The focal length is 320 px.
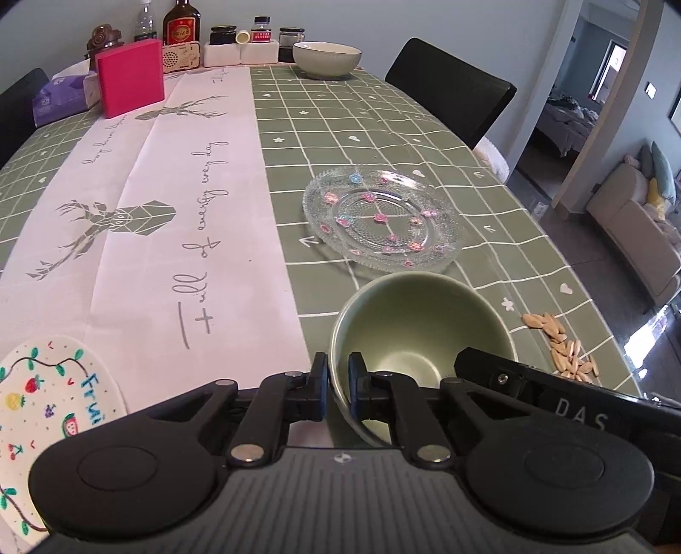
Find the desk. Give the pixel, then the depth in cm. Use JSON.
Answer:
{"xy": [383, 128], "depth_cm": 42.7}

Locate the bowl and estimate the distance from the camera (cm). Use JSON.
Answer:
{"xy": [422, 324], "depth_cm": 18.3}

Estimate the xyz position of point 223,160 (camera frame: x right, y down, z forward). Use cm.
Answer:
(-12.9, -13.5, 31.2)

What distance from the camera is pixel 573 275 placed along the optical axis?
284 mm

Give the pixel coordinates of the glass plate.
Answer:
(383, 217)

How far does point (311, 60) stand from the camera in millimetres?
517

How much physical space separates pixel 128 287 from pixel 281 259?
11.9 cm

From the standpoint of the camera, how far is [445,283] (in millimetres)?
170

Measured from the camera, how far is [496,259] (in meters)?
0.28

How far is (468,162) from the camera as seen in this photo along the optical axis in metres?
0.40

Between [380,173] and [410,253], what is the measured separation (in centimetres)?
12.3

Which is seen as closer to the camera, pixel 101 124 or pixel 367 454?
pixel 367 454

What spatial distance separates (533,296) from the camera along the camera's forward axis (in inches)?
10.17

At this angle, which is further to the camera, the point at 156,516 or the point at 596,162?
the point at 596,162

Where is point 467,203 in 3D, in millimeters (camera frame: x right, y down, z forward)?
(141, -91, 330)

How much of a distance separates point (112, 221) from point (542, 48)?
1424mm

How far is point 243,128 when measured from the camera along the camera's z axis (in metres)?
0.37

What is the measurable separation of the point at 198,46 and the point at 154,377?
29.97 inches

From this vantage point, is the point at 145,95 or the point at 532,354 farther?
the point at 145,95

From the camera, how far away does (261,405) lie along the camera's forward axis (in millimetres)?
82
